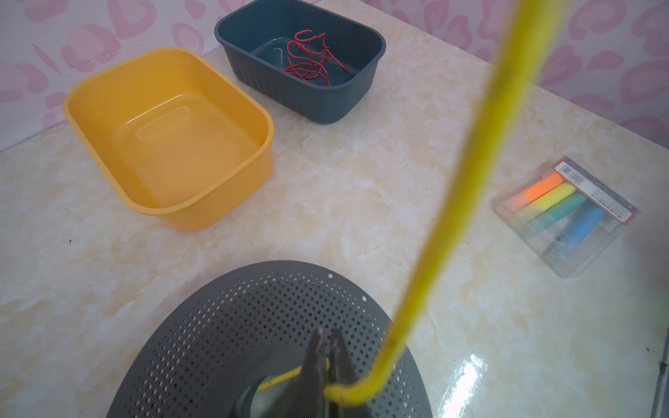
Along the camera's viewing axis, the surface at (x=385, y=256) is 26 cm out.
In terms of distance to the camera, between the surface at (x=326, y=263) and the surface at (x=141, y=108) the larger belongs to the surface at (x=141, y=108).
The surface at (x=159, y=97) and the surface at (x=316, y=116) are 24 cm apart.
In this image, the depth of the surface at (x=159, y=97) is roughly 35 cm.
